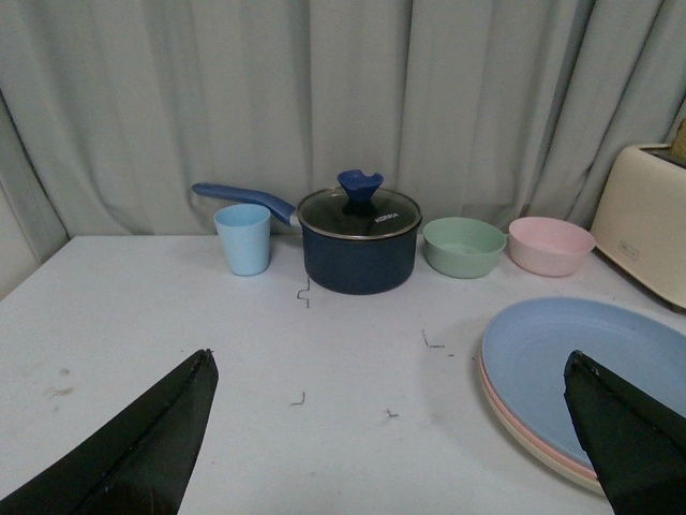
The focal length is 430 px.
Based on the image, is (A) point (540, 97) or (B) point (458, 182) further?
(B) point (458, 182)

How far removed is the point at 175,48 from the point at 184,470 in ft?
1.928

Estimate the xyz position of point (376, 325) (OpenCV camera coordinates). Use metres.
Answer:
(0.042, 0.076, 0.524)

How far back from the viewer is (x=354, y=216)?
0.570 metres

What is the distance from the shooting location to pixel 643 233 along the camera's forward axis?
578 millimetres

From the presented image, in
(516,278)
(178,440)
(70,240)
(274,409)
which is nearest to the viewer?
(178,440)

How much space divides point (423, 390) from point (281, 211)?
323mm

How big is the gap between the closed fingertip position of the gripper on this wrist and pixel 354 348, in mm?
391

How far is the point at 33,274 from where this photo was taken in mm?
626

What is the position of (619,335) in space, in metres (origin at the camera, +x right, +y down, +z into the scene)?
(0.308, 0.080, 0.472)

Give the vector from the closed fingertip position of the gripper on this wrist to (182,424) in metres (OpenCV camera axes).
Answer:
(-0.040, 0.010, -0.019)

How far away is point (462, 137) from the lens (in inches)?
24.32

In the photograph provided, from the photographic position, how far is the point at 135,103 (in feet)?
1.867

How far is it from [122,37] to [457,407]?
57.5cm

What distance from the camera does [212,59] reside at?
54.1cm

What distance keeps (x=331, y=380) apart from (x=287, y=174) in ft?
1.095

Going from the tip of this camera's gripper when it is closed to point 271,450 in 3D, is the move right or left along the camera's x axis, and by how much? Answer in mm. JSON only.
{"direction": "left", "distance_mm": 71}

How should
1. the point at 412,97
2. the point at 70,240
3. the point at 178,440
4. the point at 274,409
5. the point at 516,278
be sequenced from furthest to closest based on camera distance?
1. the point at 70,240
2. the point at 516,278
3. the point at 412,97
4. the point at 274,409
5. the point at 178,440

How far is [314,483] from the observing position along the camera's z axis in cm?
34.4

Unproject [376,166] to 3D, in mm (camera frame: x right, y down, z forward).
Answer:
(51, -146, 645)

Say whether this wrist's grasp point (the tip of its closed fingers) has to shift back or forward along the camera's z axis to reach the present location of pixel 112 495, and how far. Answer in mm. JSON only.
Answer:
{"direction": "back", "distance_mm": 39}

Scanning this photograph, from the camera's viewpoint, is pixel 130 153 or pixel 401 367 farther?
pixel 130 153

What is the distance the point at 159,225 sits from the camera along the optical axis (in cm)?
70.3

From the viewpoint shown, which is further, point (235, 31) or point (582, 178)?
point (582, 178)

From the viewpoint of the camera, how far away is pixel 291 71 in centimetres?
56.5

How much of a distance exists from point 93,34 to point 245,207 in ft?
0.927

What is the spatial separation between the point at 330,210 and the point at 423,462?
340 mm
